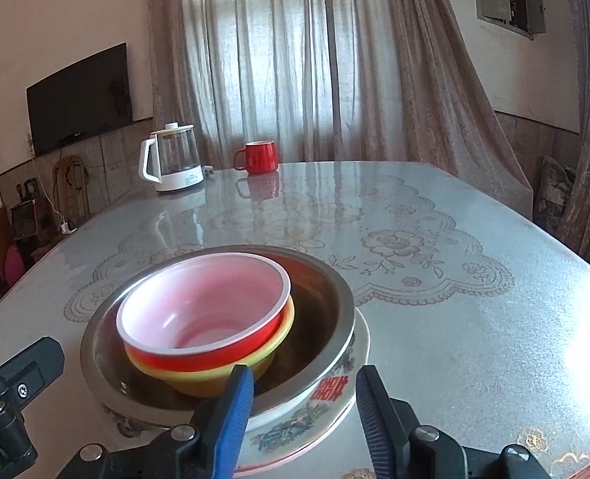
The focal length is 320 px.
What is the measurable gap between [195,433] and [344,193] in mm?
605

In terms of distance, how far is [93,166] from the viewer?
1.993m

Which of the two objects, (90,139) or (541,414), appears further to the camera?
(90,139)

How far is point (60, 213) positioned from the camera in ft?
6.581

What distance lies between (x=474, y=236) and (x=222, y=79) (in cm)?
181.7

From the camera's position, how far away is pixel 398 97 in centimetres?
172.8

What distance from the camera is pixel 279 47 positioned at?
5.545 ft

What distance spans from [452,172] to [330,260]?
63.96 inches

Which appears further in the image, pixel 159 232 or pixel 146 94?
pixel 146 94

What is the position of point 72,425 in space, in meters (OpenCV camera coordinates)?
(-0.177, 0.135, 0.167)

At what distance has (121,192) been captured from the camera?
2.089 metres

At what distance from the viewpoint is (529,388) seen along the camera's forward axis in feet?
0.577

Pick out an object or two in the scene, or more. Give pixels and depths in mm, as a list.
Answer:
- white kettle (172, 162): 752 mm
- red mug (260, 157): 833 mm

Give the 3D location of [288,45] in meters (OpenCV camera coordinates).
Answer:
(-0.045, -1.207, 1.686)

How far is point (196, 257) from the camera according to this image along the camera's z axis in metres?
0.234

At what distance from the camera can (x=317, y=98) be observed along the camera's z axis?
184.2 cm

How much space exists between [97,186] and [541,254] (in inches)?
100.23

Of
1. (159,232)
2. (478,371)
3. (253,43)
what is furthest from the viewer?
(253,43)
